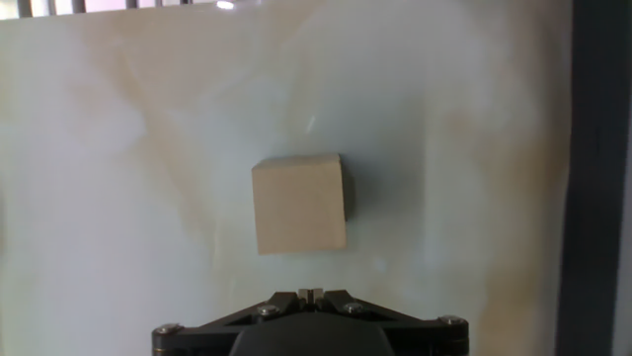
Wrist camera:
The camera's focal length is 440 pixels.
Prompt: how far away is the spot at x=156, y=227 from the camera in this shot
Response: 14 in

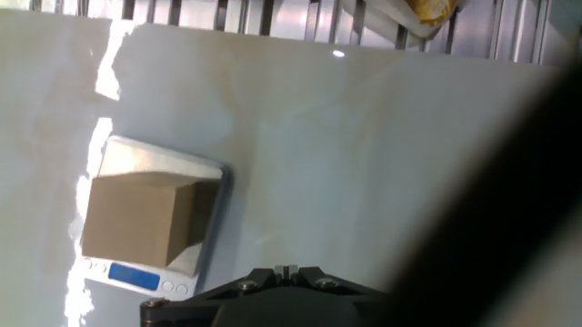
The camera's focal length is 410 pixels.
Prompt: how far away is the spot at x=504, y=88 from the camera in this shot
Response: 14 in

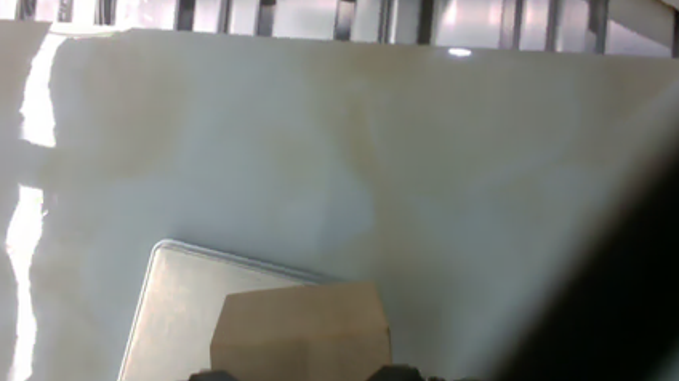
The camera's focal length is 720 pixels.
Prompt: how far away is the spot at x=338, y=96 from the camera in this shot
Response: 14 in

